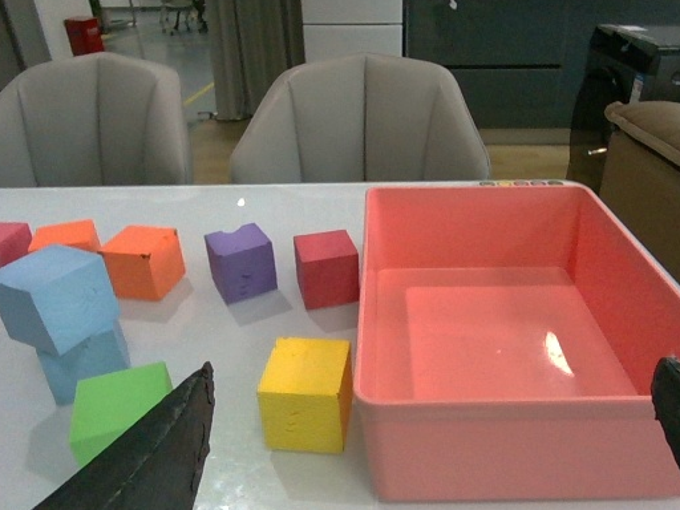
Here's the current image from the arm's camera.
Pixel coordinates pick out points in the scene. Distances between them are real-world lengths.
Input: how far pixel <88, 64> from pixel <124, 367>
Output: roughly 87 centimetres
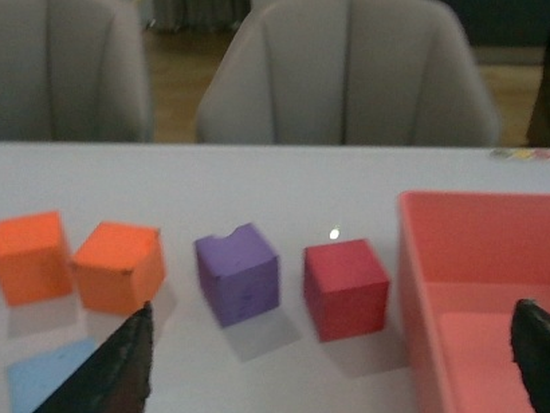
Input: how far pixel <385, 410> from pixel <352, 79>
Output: roughly 63 centimetres
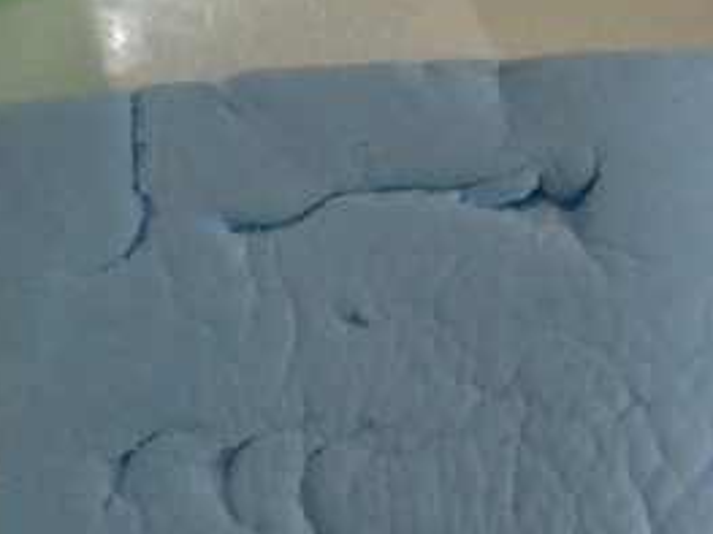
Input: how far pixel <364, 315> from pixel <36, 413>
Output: roughly 2 centimetres
